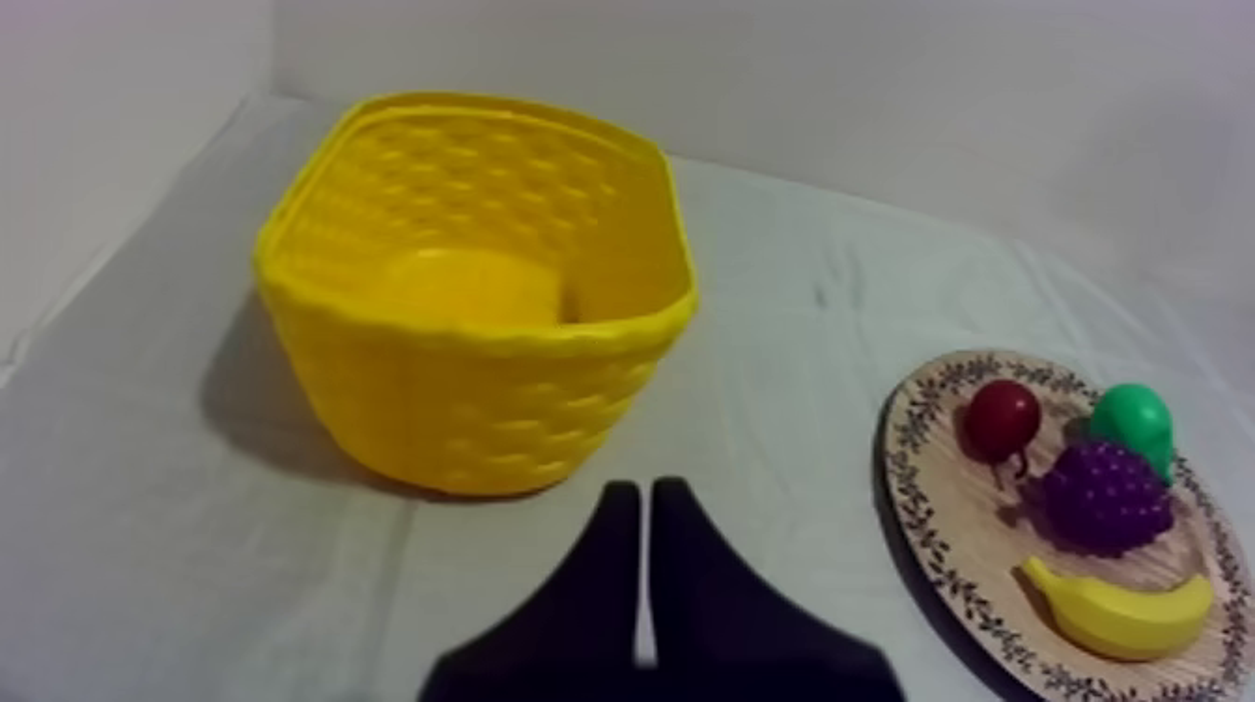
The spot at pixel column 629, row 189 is 8 centimeters above the table.
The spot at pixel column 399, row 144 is 9 centimeters above the table.
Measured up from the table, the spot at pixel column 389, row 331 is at 11 centimeters.
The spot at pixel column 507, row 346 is 11 centimeters above the table.
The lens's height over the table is 28 centimeters.
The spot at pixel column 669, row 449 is 0 centimeters above the table.
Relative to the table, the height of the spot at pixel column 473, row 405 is 7 centimeters.
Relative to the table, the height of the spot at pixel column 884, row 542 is 0 centimeters.
